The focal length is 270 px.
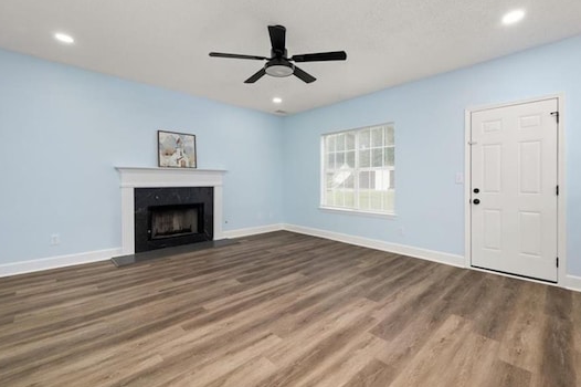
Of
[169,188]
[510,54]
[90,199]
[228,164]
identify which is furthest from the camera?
[228,164]

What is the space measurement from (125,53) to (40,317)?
10.1 feet

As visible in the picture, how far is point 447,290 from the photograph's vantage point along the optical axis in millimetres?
2855

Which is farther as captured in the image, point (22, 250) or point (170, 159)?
point (170, 159)

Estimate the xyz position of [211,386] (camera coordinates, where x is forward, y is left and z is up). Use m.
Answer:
(1.51, 0.46, -1.12)

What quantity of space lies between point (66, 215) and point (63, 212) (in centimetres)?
5

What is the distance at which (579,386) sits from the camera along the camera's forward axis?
1.46m

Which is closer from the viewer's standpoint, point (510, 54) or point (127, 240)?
point (510, 54)

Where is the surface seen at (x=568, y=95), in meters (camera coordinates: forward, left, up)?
(2.89, -3.07, 1.07)

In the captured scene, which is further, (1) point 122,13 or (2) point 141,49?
(2) point 141,49

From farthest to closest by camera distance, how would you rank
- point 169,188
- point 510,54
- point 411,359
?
point 169,188 > point 510,54 > point 411,359

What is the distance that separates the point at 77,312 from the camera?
96.0 inches

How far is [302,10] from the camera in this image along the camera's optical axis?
2.53m

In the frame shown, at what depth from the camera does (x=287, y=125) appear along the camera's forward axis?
6475 mm

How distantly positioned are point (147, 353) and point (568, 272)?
423 centimetres

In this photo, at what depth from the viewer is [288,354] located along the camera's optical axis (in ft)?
5.91

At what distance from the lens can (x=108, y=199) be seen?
417 cm

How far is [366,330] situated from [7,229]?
4421 mm

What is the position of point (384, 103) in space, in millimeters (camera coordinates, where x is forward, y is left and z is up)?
(4572, -1632, 1533)

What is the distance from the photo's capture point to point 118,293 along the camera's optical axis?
9.33ft

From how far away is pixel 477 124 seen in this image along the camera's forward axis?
3.54 meters

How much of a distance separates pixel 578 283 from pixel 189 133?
590 cm

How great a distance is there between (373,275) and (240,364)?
213 centimetres
